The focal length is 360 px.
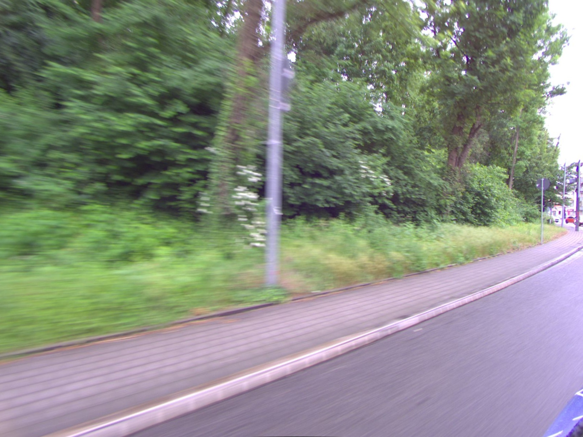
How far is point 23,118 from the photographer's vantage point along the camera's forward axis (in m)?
8.86

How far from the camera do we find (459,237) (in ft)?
39.3

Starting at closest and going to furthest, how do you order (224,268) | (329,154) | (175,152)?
(224,268) → (175,152) → (329,154)

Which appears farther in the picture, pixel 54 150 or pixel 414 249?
pixel 54 150

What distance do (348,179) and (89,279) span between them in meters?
7.95

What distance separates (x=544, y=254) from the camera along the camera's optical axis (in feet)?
41.9

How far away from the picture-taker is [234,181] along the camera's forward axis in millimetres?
7977

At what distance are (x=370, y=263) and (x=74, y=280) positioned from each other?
514cm

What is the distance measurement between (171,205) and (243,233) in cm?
295

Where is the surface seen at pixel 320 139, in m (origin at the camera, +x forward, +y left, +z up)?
(12.18, -0.97, 2.57)

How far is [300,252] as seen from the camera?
760 cm

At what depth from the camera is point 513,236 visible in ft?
47.7

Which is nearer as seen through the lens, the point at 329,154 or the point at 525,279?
the point at 525,279

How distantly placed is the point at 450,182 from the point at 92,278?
1471cm

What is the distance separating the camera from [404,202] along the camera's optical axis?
16.6m

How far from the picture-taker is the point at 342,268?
21.7 ft

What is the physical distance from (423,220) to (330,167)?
6.89 m

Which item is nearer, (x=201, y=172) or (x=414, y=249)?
(x=414, y=249)

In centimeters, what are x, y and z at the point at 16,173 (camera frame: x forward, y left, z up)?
(781, 587, 93)

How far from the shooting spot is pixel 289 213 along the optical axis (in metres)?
12.2

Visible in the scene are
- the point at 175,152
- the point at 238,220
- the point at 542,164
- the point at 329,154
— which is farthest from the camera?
the point at 542,164

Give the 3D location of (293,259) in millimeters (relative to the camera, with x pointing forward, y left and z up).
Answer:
(6920, -49, -761)

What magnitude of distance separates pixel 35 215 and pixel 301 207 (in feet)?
22.9
